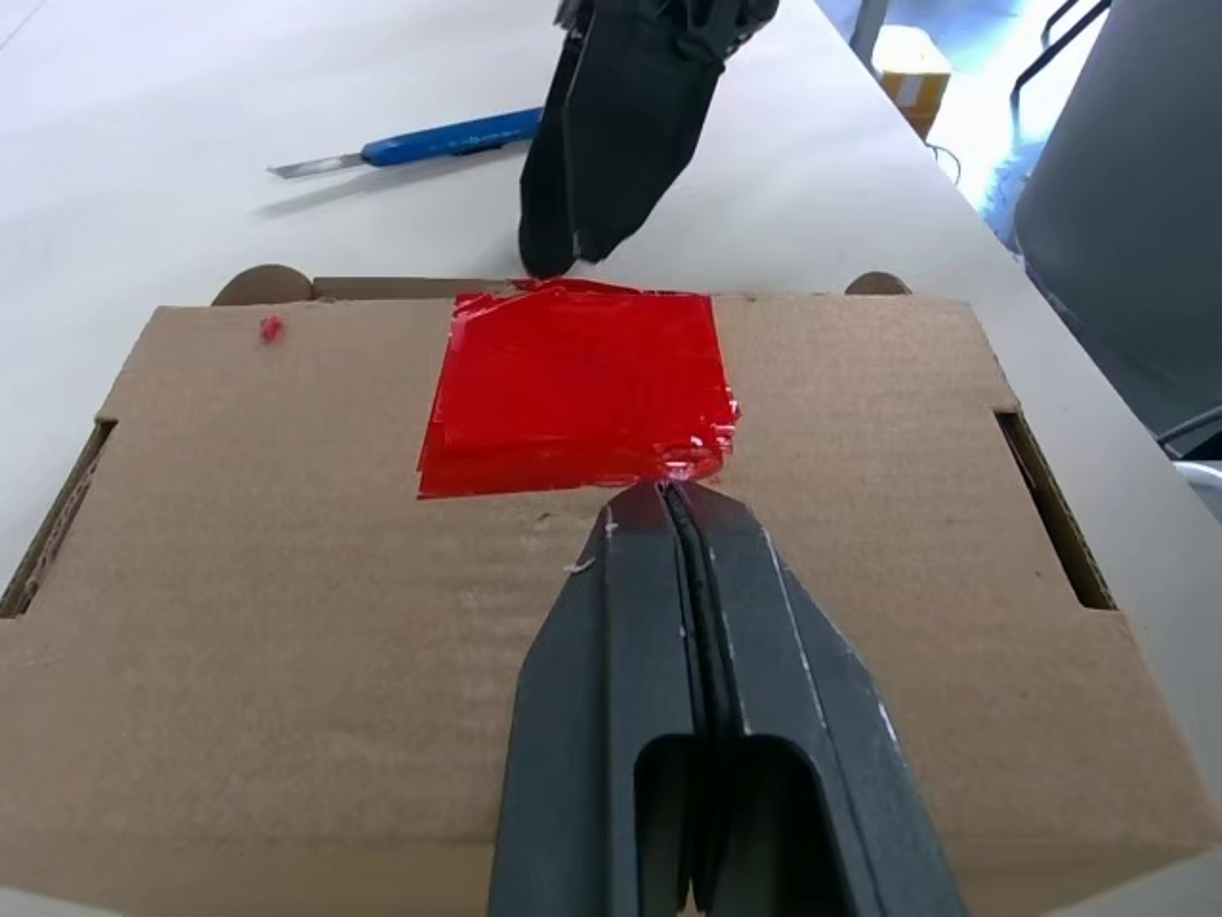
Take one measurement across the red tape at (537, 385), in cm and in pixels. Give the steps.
True size ~ 4.8 cm
Endpoints: (436, 393), (724, 373)
Size in pixels = sqrt((724 - 436)**2 + (393 - 373)**2) = 289 px
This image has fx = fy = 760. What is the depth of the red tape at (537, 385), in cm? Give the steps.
Depth = focal length * true size / size in pixels = 760 * 4.8 / 289 = 12.6 cm
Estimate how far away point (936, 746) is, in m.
0.09
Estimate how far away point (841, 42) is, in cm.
33.5
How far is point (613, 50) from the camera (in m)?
0.15
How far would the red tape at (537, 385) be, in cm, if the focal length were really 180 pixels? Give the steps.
Depth = focal length * true size / size in pixels = 180 * 4.8 / 289 = 3.0 cm
